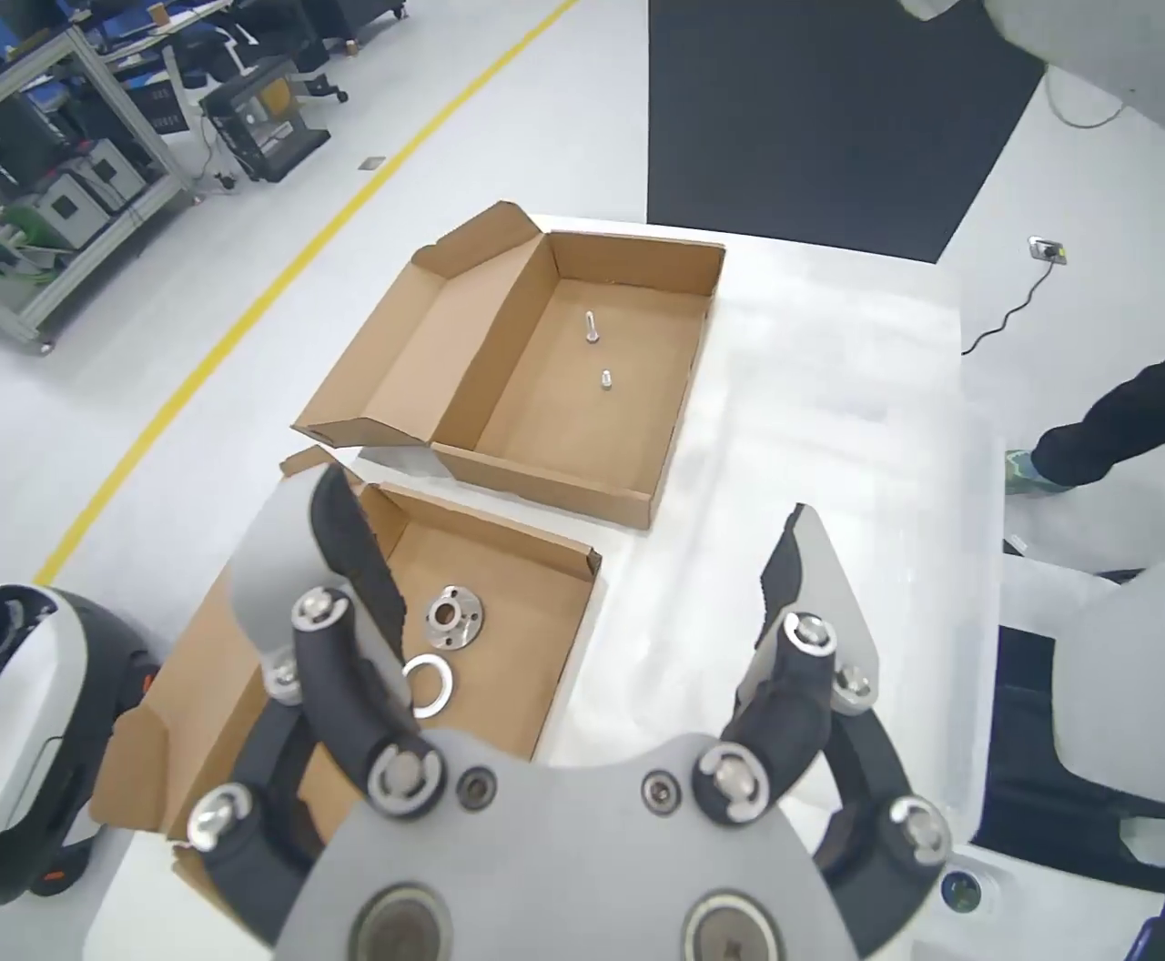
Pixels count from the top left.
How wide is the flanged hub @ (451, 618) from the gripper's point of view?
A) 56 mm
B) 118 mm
A) 56 mm
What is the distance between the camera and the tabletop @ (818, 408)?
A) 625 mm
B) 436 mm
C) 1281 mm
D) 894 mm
B) 436 mm
